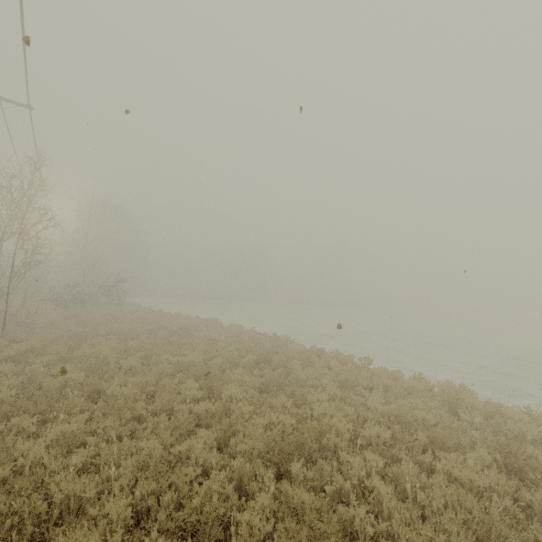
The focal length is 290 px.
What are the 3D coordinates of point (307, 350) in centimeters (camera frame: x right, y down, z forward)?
(169, 366, 1344)

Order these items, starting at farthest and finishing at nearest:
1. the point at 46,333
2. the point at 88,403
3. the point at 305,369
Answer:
the point at 46,333
the point at 305,369
the point at 88,403

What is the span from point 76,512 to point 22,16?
1299 centimetres

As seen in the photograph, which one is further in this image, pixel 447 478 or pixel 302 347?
pixel 302 347

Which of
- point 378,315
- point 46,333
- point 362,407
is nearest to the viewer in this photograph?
point 362,407

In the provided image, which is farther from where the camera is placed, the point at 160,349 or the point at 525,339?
the point at 525,339

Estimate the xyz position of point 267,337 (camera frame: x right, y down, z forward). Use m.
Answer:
(-0.20, 3.80, 16.85)

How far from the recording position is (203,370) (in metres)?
9.64

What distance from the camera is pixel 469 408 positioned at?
810 cm

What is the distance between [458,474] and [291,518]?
2.97m

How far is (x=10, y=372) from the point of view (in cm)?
842

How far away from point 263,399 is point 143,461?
322 cm

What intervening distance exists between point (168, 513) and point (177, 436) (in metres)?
2.27

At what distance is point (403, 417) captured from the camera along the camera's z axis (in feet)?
22.7

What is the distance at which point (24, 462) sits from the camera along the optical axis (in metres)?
4.46

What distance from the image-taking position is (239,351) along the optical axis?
1229cm

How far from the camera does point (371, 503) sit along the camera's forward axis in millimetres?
4437

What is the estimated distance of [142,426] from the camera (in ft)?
20.4

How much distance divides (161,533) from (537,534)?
15.2 ft

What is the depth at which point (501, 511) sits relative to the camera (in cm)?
438

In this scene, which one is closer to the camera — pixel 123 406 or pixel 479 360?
pixel 123 406
